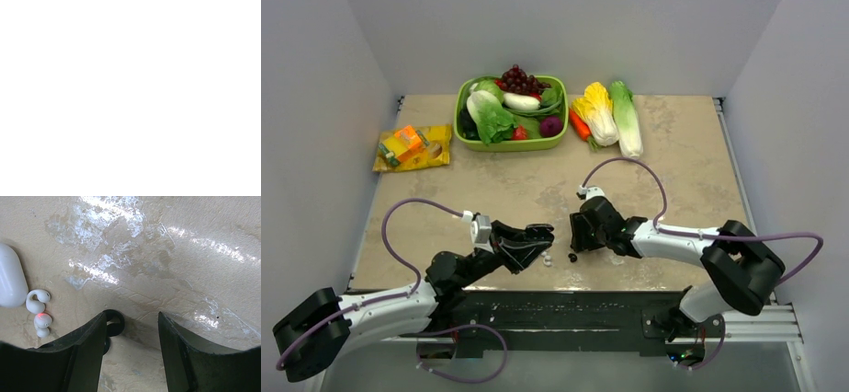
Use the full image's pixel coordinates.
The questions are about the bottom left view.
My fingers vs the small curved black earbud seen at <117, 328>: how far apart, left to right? 1.5 centimetres to the left
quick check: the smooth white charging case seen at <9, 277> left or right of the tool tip Left
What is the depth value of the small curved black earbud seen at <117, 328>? 16.2 centimetres
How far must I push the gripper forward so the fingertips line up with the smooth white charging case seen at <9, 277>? 3.2 centimetres
